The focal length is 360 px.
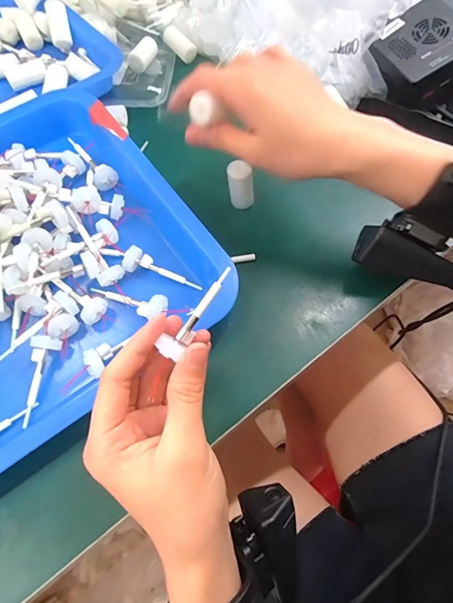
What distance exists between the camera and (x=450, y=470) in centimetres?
37.0

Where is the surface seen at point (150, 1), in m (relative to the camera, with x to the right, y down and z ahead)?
(-0.096, -0.379, 0.450)

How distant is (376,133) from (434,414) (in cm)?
33.7

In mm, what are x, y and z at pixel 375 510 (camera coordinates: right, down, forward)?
(163, 228, 390)

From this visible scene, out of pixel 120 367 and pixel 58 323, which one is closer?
pixel 120 367

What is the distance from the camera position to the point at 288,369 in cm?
25.5

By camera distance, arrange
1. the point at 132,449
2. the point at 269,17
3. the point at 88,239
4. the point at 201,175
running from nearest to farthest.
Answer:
the point at 132,449 < the point at 88,239 < the point at 201,175 < the point at 269,17

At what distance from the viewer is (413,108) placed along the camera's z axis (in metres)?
0.33

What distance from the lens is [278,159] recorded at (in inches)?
9.33

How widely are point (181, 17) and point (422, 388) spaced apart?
0.53 m

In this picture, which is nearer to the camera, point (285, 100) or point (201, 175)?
point (285, 100)

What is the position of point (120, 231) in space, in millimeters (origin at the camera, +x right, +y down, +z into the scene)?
(-88, -58, 293)

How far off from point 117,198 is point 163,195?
42 millimetres

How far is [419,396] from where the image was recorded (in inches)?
16.93

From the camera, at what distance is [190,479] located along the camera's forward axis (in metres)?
0.17

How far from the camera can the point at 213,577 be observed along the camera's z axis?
0.18 m

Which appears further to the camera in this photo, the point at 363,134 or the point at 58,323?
the point at 58,323

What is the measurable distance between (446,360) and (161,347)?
0.83 metres

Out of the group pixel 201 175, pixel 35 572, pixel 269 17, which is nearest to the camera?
pixel 35 572

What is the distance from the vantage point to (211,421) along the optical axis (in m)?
0.24

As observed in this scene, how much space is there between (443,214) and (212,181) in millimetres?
193

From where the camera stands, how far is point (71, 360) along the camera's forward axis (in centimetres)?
26.0
